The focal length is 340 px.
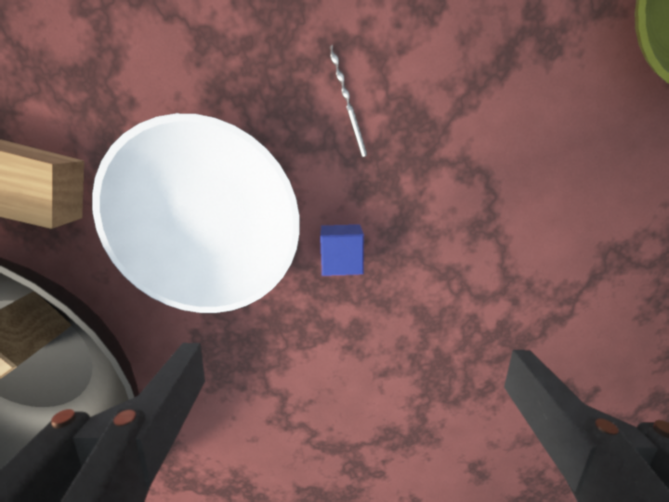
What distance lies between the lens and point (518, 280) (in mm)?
213

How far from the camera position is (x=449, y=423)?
9.79 inches

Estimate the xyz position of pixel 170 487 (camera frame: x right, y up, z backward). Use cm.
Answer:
(-12.6, -18.1, -26.3)

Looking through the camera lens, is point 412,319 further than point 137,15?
Yes

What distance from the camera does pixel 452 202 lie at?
0.196 metres

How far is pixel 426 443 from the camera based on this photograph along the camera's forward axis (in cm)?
25.5

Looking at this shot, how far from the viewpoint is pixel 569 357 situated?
0.232m

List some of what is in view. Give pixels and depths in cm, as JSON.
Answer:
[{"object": "bowl", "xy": [195, 213], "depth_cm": 19.0}, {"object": "block", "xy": [342, 249], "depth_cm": 18.0}]

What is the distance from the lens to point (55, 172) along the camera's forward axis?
0.166 metres

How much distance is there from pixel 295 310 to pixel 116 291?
0.110 m

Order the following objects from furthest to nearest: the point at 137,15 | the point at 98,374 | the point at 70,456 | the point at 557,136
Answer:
the point at 98,374
the point at 557,136
the point at 137,15
the point at 70,456

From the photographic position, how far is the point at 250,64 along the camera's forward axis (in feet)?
0.561

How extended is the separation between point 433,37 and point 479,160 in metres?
0.067

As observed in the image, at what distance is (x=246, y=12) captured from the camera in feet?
0.537

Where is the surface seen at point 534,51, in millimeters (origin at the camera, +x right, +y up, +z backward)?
(101, 100, -172)

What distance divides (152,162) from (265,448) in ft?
0.689

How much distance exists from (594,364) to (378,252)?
6.81 inches

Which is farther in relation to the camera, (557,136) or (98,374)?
(98,374)
